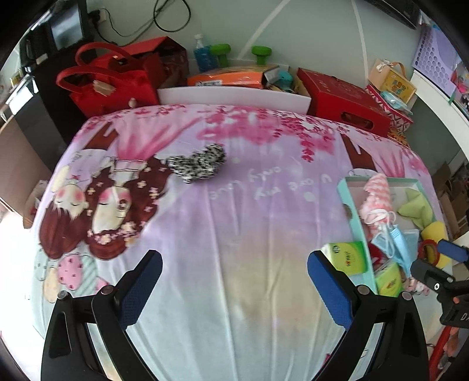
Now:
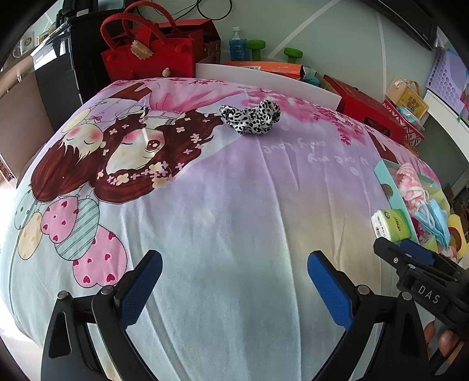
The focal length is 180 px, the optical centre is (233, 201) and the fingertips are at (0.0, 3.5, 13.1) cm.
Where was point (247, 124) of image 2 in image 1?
[192, 176]
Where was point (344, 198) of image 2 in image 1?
[287, 234]
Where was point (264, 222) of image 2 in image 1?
[204, 270]
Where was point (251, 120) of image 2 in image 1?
[195, 171]
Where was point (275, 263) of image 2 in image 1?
[212, 301]
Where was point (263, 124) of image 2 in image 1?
[207, 172]
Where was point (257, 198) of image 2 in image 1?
[200, 250]
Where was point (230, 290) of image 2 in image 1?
[182, 319]
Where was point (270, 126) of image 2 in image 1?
[213, 172]
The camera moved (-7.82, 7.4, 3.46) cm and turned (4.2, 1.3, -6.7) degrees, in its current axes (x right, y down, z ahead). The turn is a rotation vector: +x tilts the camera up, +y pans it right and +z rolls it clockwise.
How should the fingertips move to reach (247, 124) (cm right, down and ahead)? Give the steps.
In image 1: (192, 176)
Lens distortion: too large to triangulate
Estimated depth ≈ 21.4 cm
Right of the camera ≈ 1.8 cm
Down from the camera ≈ -9.8 cm
Offset = (right, down, depth) − fingertips = (1.8, -9.8, 21.4) − (0.0, 3.5, 13.1) = (1.8, -13.3, 8.3) cm
Would closing now pinch that exact spot? no
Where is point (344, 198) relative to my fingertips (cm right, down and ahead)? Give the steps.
In image 1: (287, 234)
Lens distortion: too large to triangulate
Estimated depth ≈ 19.8 cm
Right of the camera ≈ 14.1 cm
Down from the camera ≈ -0.4 cm
Offset = (right, down, depth) − fingertips = (14.1, -0.4, 19.8) − (0.0, 3.5, 13.1) = (14.1, -3.9, 6.7) cm
Would closing now pinch that exact spot? no
